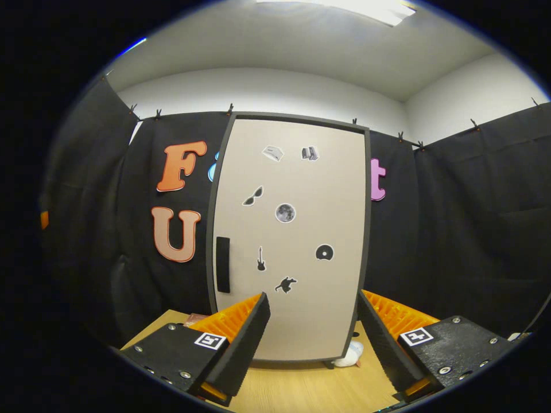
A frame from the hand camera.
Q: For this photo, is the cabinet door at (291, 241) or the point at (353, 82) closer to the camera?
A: cabinet door at (291, 241)
